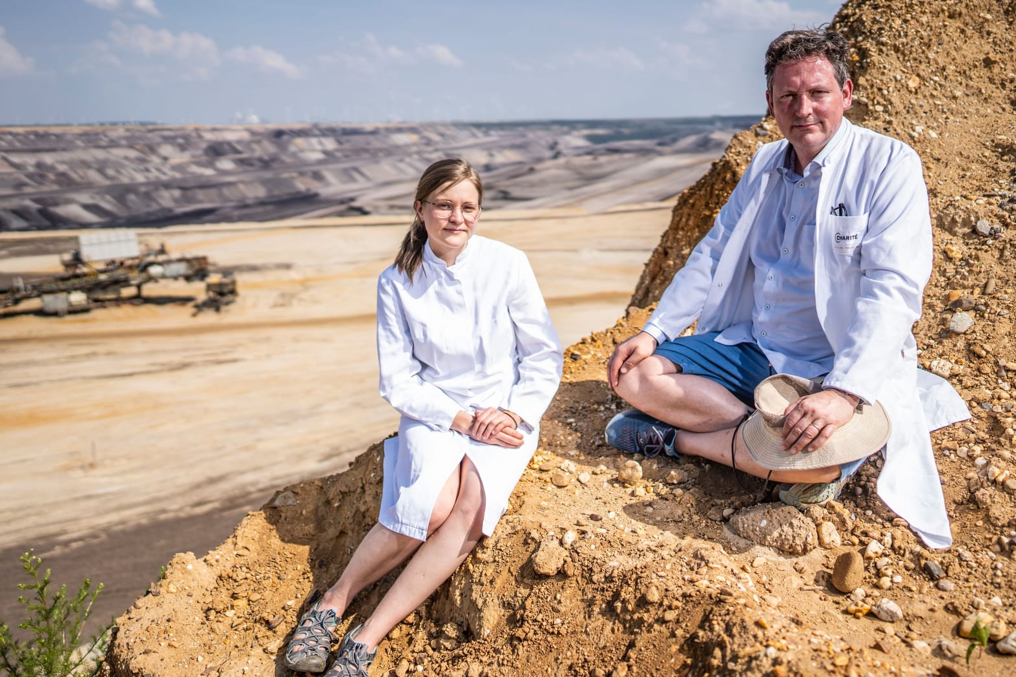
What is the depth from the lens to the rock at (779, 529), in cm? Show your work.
Opposite edges: (730, 518), (818, 544)
Physical span parallel to the image plane ~ 37.5 cm
Span in the image = sqrt((818 - 730)**2 + (544 - 518)**2) = 92 px
Focal length ~ 700 px
Depth = focal length * physical span / span in the image = 700 * 37.5 / 92 = 285.3 cm
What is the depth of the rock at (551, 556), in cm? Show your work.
Opposite edges: (558, 541), (536, 573)
Physical span parallel to the image plane ~ 16.2 cm
Span in the image = sqrt((558 - 536)**2 + (573 - 541)**2) = 39 px
Depth = focal length * physical span / span in the image = 700 * 16.2 / 39 = 290.8 cm
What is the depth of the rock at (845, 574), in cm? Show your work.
Opposite edges: (847, 551), (847, 593)
Physical span parallel to the image plane ~ 15.3 cm
Span in the image = 593 - 551 = 42 px
Depth = focal length * physical span / span in the image = 700 * 15.3 / 42 = 255.0 cm
